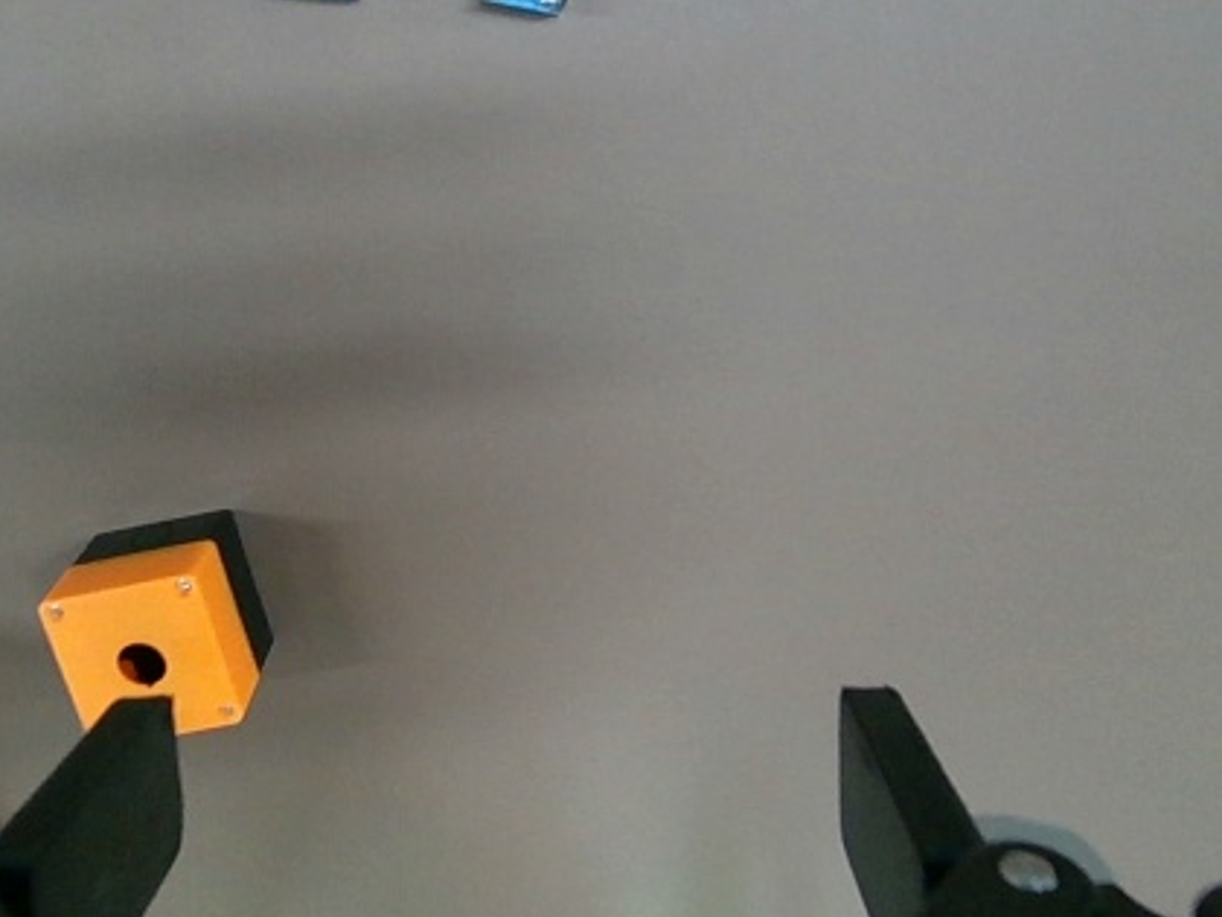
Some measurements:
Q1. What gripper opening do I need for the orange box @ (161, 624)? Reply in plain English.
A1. Somewhere near 9 cm.

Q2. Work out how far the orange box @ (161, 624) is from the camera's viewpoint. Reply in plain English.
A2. The camera is 49 cm from the orange box @ (161, 624).

